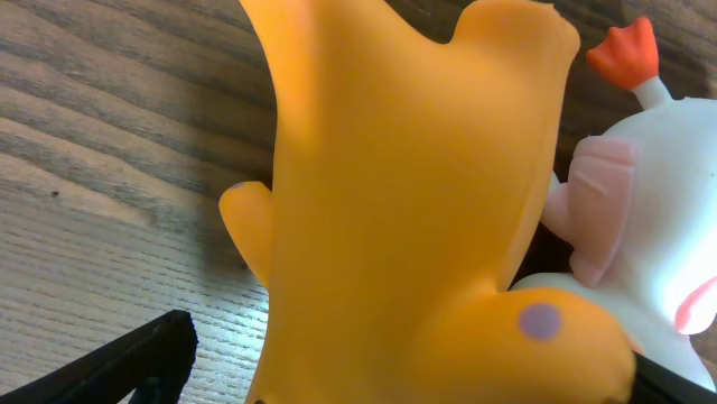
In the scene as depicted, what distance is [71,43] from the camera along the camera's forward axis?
111 millimetres

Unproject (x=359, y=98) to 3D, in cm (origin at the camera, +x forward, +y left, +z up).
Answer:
(7.0, 0.0, 2.0)

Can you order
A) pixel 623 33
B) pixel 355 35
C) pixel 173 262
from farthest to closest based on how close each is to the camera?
pixel 173 262 → pixel 623 33 → pixel 355 35

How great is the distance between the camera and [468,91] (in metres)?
0.068

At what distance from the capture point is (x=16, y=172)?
117 mm

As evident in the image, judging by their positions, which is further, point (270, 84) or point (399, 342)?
point (270, 84)

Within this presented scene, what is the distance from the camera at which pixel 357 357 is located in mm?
76

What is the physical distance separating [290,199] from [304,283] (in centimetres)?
1.9

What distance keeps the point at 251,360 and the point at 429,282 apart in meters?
0.093

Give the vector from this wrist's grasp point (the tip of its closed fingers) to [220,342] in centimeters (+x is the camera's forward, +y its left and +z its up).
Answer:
(3.7, 5.0, -1.7)

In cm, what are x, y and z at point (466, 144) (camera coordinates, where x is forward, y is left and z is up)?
(6.7, -2.0, 1.1)

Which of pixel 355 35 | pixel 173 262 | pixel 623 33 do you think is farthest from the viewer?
pixel 173 262

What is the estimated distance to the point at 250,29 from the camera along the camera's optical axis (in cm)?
11.3

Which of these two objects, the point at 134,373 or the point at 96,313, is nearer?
the point at 134,373

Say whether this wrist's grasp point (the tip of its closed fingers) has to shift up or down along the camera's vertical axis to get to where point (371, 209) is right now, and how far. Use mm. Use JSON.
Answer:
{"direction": "up", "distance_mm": 32}

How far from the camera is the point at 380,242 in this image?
0.240ft

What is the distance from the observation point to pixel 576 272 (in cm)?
10.0

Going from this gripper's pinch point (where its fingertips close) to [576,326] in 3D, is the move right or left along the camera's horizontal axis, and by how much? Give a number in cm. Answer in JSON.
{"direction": "right", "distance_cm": 3.6}

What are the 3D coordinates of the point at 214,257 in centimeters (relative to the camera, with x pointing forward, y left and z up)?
(12.6, 5.1, -1.9)

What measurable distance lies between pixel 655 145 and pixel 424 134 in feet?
0.198

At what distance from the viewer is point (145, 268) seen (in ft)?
0.410

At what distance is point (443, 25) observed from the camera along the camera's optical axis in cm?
11.5

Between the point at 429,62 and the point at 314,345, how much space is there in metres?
0.063

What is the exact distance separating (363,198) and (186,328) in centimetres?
5.9

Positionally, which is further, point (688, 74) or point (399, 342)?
point (688, 74)

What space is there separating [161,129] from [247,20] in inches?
1.73

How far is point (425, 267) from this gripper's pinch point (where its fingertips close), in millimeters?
35
